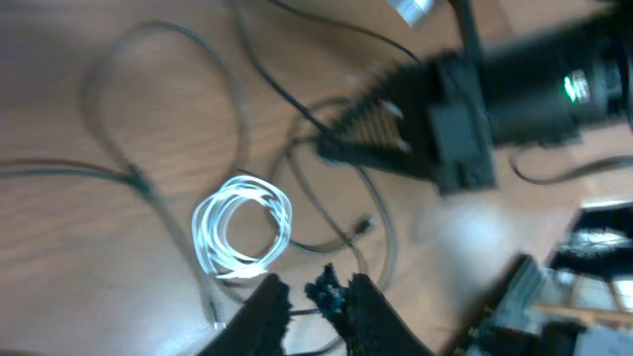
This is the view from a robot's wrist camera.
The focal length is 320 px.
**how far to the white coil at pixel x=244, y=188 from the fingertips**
About 29.3 cm

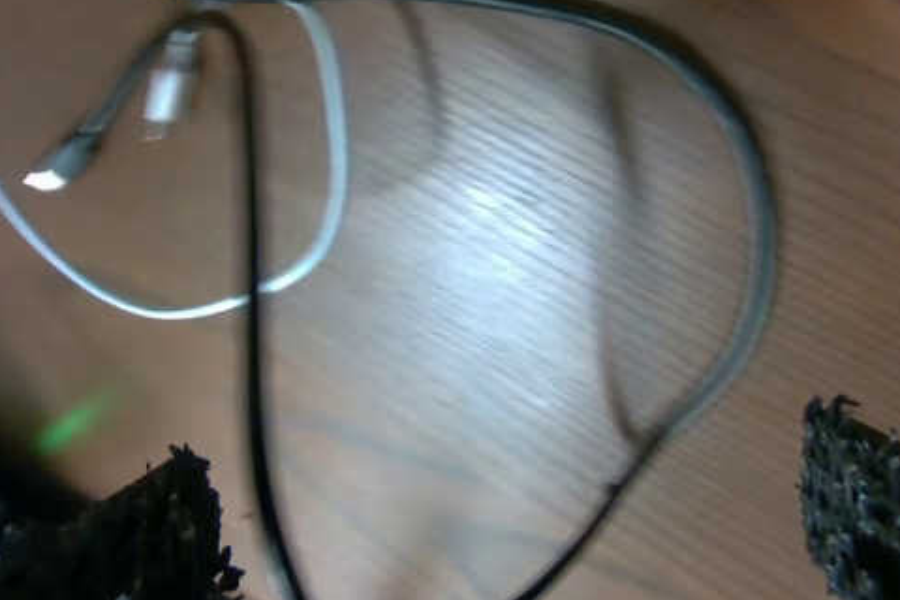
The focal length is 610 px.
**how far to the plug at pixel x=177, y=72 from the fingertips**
About 16.9 cm

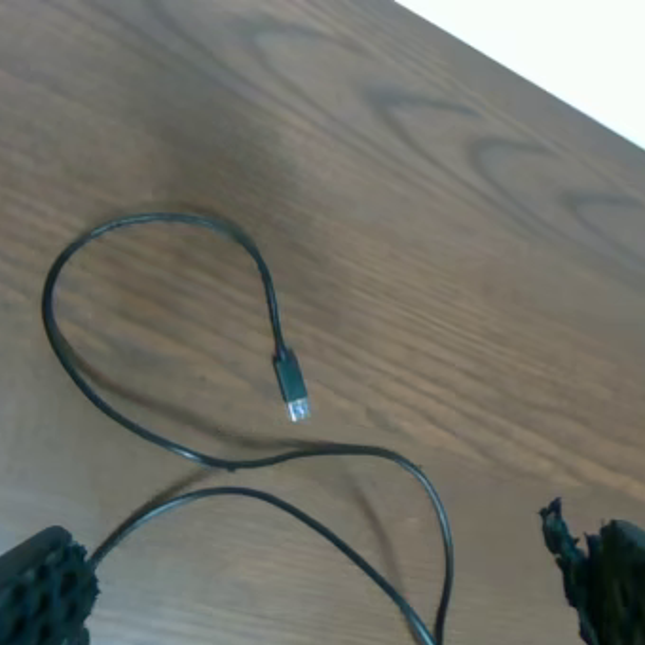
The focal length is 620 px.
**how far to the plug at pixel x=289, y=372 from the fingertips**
About 30.2 cm

